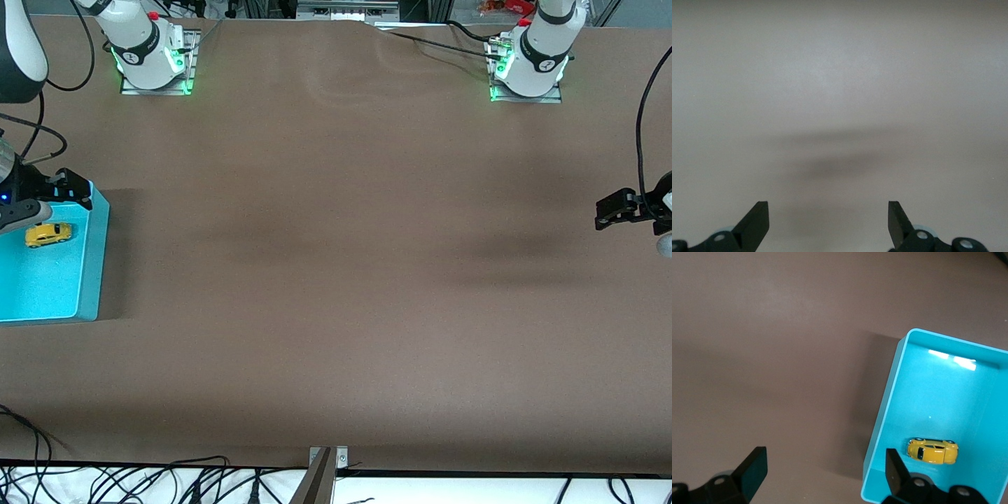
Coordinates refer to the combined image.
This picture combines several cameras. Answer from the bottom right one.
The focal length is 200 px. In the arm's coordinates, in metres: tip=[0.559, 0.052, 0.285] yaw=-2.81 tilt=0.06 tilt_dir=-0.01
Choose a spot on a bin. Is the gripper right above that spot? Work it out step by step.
Bin: at (884, 410)
Where the gripper would land: (842, 394)
Gap right in the image: about 0.076 m
Gap up in the image: about -0.012 m
Image right, in the arm's axes = (cos(yaw), sin(yaw)) = (cos(-2.81), sin(-2.81)) = (-0.946, -0.326)
Image up, in the arm's axes = (-sin(yaw), cos(yaw)) = (0.326, -0.946)
Move = gap right * image right + gap up * image up = 0.076 * (-0.946, -0.326) + (-0.012) * (0.326, -0.946) = (-0.076, -0.013) m
Goal = tip + move = (0.559, 0.052) + (-0.076, -0.013) = (0.483, 0.039) m
Length of the move = sqrt((-0.076)^2 + (-0.013)^2) = 0.077 m
Lined up (within 0.02 m)? 0.077 >= 0.02, so no
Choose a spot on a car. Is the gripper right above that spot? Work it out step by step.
Car: at (933, 450)
Where the gripper would land: (842, 394)
Gap right in the image: about 0.185 m
Gap up in the image: about -0.111 m
Image right, in the arm's axes = (cos(yaw), sin(yaw)) = (cos(-2.81), sin(-2.81)) = (-0.946, -0.326)
Image up, in the arm's axes = (-sin(yaw), cos(yaw)) = (0.326, -0.946)
Move = gap right * image right + gap up * image up = 0.185 * (-0.946, -0.326) + (-0.111) * (0.326, -0.946) = (-0.211, 0.045) m
Goal = tip + move = (0.559, 0.052) + (-0.211, 0.045) = (0.348, 0.097) m
Length of the move = sqrt((-0.211)^2 + 0.045^2) = 0.216 m
Lined up (within 0.02 m)? 0.216 >= 0.02, so no
